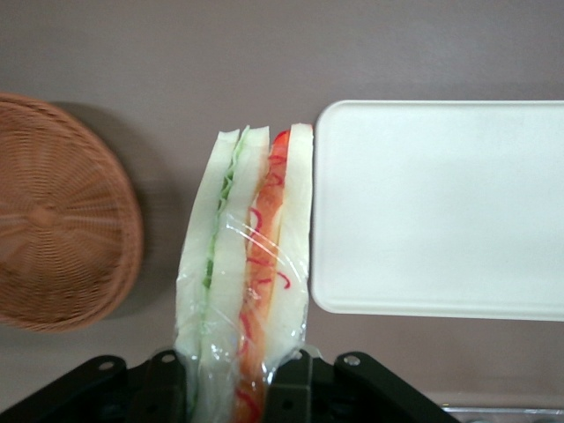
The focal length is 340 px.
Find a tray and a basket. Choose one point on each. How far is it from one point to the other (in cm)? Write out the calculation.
Tray: at (441, 207), depth ≈ 41.6 cm
Basket: at (55, 216), depth ≈ 44.3 cm
Difference across the image ≈ 49.0 cm
Depth difference = 44.3 − 41.6 = 2.7 cm
Total distance = √(difference across the image² + depth difference²) = √(49.0² + 2.7²) = 49.1 cm
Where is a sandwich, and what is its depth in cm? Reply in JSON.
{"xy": [251, 274], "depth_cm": 12.1}
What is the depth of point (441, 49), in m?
0.373
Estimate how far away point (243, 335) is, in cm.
11.0
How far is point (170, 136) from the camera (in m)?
0.421
